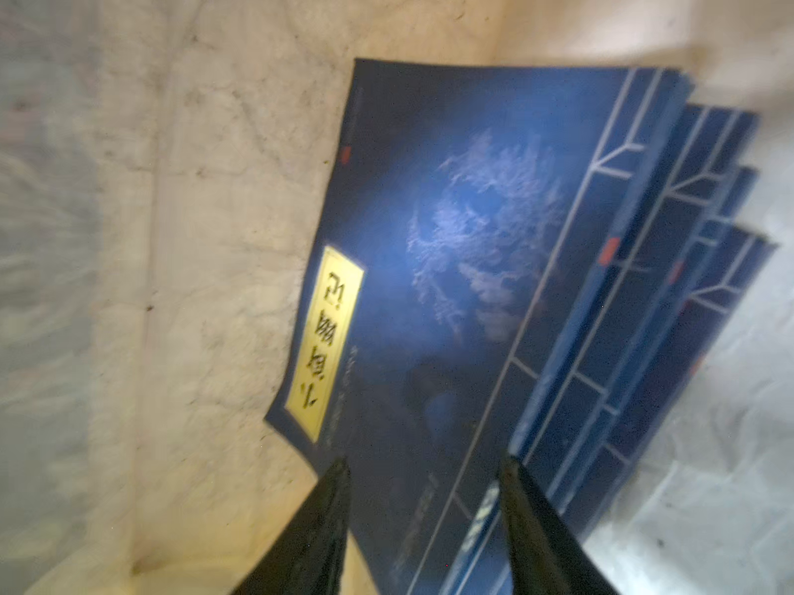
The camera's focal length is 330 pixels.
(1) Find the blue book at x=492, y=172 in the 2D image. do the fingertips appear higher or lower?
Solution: The fingertips are lower in the 2D image.
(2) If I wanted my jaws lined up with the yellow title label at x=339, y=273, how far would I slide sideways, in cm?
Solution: To be in line with the yellow title label at x=339, y=273, the fingertips should slide 4.5 cm left.
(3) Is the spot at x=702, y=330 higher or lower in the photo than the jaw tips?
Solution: The spot at x=702, y=330 is higher in the photo.
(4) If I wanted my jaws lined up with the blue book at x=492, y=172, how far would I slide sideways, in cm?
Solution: To be in line with the blue book at x=492, y=172, the fingertips should slide 2.0 cm right.
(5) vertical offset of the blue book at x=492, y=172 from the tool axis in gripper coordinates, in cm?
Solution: The up/down move of the end effector in its own frame that lines it up with the blue book at x=492, y=172 is 7.1 cm up.
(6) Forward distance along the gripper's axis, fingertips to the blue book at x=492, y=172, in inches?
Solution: The approach-axis offset between the TCP and the blue book at x=492, y=172 is 2.0 in.
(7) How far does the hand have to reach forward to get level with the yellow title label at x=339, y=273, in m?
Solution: The approach-axis offset between the TCP and the yellow title label at x=339, y=273 is 0.092 m.
